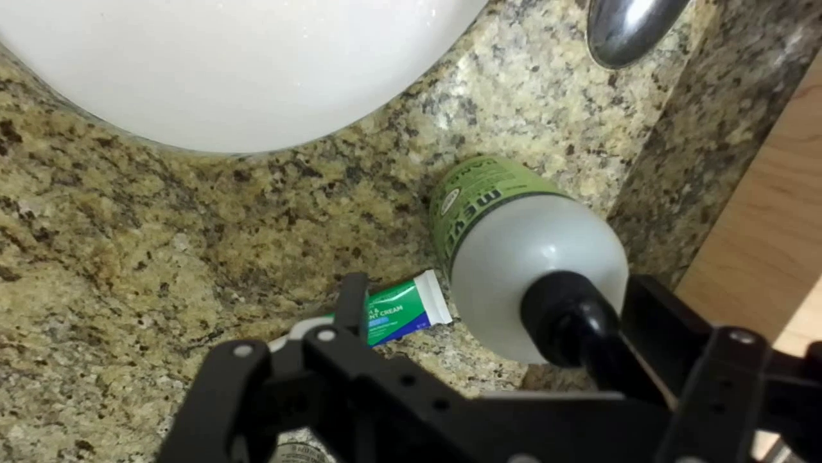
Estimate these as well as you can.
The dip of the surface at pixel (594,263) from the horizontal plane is 32 deg.
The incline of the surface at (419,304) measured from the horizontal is 14 deg.
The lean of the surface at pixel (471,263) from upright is 30 deg.
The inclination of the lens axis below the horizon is 71 deg.
